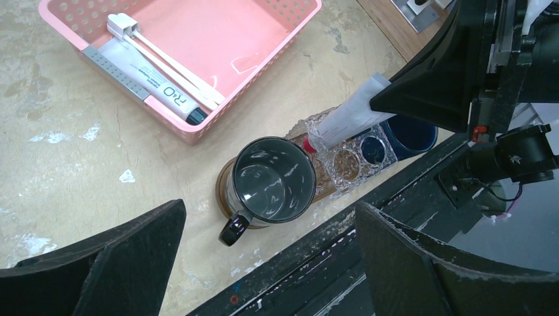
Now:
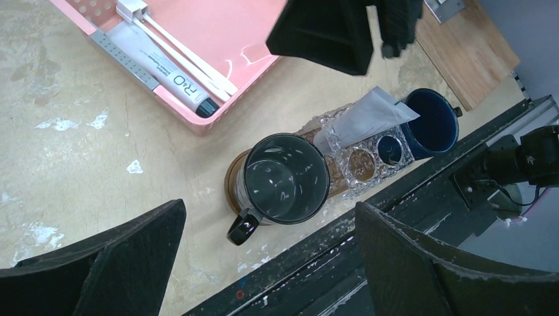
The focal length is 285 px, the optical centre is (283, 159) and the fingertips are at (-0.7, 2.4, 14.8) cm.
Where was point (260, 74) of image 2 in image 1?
[245, 83]
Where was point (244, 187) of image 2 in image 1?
[234, 190]
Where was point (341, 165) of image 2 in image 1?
[327, 165]
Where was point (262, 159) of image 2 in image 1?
[250, 164]
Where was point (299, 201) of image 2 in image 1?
[288, 201]
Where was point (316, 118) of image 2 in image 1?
[302, 122]
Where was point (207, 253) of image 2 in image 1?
[200, 259]
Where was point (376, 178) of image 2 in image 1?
[360, 176]
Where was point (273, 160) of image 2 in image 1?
[260, 164]
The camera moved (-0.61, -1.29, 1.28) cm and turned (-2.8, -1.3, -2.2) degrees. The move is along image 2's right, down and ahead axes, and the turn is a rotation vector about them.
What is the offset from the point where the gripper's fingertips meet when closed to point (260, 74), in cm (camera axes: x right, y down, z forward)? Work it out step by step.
Match in image 1: (245, 83)
Lens distortion: small
Without the rotation = (245, 83) rotated by (2.8, 1.3, 2.2) degrees = (254, 67)
Disparity in y = 67 − 74 = -7 px, too small to triangulate
Depth ≈ 33.0 cm
Right of the camera = (x − centre x) × depth ÷ focal length = (260 − 283) × 33.0 ÷ 285 = -2.7 cm
Down from the camera = (y − centre y) × depth ÷ focal length = (74 − 159) × 33.0 ÷ 285 = -9.8 cm
From the fingertips = (right, down, depth) − fingertips = (-2.7, -9.8, 33.0) − (-0.7, 2.4, 14.8) = (-2.0, -12.2, 18.2) cm
Would closing now pinch that exact spot? no
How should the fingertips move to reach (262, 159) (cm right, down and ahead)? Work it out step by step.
Match in image 1: (250, 164)
Lens distortion: small
Without the rotation = (250, 164) rotated by (2.8, 1.3, 2.2) degrees = (257, 149)
Disparity in y = 149 − 159 = -10 px
Pixels from centre = 149 − 159 = -10 px
Depth = (focal length × move down − pixels from centre × move ahead) ÷ disparity = (285 × (-1.29) − (-10) × 1.28) ÷ (-10) = (-367.65 − (-12.8)) ÷ (-10) = -354.85 ÷ (-10) = 35.5 cm
Right of the camera = (x − centre x) × depth ÷ focal length = (262 − 283) × 35.5 ÷ 285 = -2.6 cm
Down from the camera = (y − centre y) × depth ÷ focal length = (159 − 159) × 35.5 ÷ 285 = 0.0 cm
From the fingertips = (right, down, depth) − fingertips = (-2.6, 0.0, 35.5) − (-0.7, 2.4, 14.8) = (-1.9, -2.4, 20.7) cm
Would closing now pinch that exact spot? no
